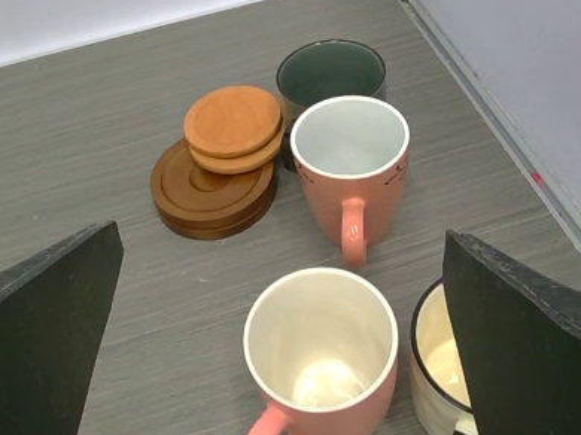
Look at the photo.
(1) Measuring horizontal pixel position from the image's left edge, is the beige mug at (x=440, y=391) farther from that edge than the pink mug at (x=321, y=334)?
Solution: Yes.
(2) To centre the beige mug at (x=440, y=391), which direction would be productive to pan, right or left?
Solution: Right.
